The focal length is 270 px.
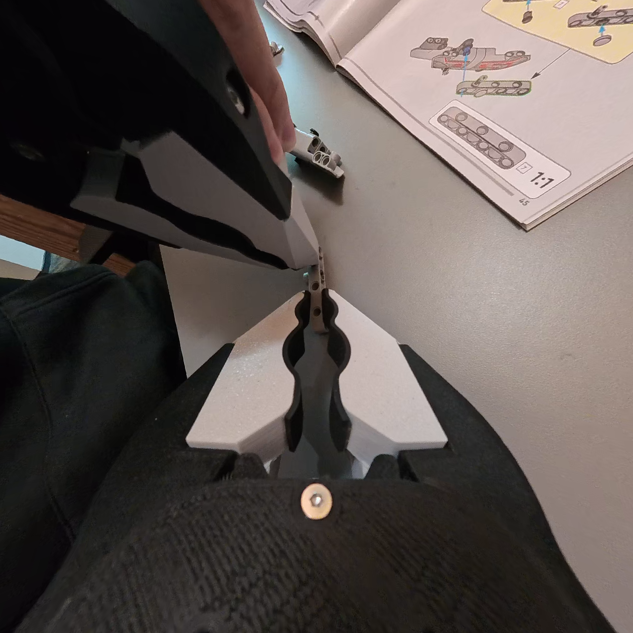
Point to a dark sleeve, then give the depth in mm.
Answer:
(68,376), 208 mm

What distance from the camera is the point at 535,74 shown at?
13.2cm

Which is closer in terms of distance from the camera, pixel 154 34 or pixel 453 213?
pixel 154 34

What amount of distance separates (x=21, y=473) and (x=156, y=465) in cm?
19.8

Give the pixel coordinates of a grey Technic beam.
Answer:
[318, 291]

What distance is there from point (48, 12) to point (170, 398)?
7.5 cm

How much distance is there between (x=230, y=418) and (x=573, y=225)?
0.150 m

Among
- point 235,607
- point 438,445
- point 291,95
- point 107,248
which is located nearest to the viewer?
point 235,607

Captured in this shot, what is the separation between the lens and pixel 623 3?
12.2cm

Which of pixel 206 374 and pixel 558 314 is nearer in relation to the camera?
pixel 206 374

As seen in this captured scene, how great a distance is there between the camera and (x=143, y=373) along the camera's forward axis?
0.226 metres

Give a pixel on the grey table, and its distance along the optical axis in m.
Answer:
(479,342), 0.115 m

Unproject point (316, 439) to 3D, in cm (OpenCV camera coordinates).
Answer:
(0.0, 6.4, 13.8)

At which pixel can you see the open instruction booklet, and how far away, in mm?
(462,103), 148 mm

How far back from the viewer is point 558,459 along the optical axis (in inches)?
3.71

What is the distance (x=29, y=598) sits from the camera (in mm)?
149

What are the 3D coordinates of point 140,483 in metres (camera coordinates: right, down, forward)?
(-0.037, 0.035, 0.056)

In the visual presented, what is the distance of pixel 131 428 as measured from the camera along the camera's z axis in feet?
0.672

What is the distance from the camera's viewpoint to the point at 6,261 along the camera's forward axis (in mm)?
2361

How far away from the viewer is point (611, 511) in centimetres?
8.5

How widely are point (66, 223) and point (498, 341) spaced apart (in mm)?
934
